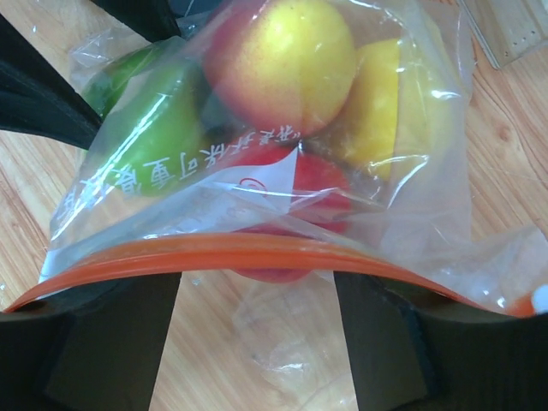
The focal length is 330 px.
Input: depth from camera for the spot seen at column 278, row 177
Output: 12.1 centimeters
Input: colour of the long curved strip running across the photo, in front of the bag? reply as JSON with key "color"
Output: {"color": "orange"}
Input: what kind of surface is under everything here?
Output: It's a light surface with a wood-grain look.
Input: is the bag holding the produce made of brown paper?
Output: No, it's a clear plastic bag.
